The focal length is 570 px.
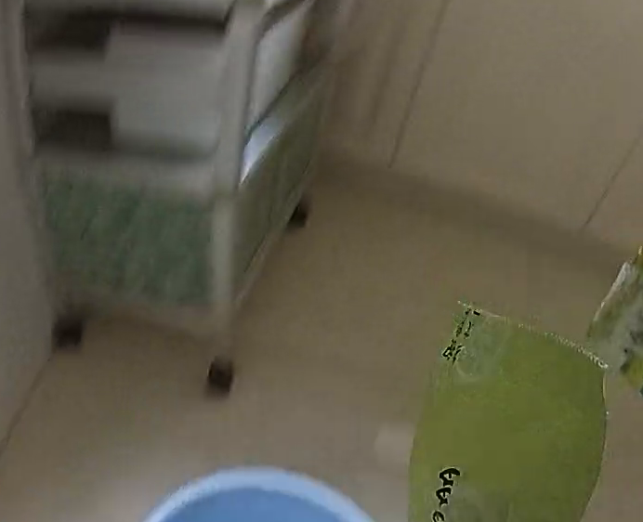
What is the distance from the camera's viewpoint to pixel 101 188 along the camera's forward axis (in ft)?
2.488

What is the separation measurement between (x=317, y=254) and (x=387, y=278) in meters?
0.142

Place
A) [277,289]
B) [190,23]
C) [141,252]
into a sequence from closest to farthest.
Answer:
[190,23] → [141,252] → [277,289]

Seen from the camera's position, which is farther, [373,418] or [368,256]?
[368,256]

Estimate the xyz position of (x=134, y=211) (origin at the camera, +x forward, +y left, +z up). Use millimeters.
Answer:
(776, 258, 80)

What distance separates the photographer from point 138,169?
2.384 feet

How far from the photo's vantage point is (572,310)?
1.130m

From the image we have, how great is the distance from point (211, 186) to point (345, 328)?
407 millimetres

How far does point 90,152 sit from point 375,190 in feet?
2.335

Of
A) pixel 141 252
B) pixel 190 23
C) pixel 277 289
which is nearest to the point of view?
pixel 190 23

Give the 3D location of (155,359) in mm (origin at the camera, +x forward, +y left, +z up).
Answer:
(920, 275, -147)

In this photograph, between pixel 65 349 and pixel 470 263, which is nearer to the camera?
pixel 65 349

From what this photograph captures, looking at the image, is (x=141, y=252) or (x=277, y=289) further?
(x=277, y=289)

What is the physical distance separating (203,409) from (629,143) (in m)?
0.918

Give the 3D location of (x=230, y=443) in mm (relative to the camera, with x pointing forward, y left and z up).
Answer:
(830, 141, -263)

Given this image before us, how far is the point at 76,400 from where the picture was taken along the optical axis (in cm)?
85.0

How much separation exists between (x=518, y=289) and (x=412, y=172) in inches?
13.31

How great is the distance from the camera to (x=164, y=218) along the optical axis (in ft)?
2.532

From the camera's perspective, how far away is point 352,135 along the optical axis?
47.60 inches

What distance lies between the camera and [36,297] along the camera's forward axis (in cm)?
83.1

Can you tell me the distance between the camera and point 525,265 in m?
1.206

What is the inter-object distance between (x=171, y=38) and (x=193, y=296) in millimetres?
398

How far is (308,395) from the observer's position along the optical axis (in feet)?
2.970
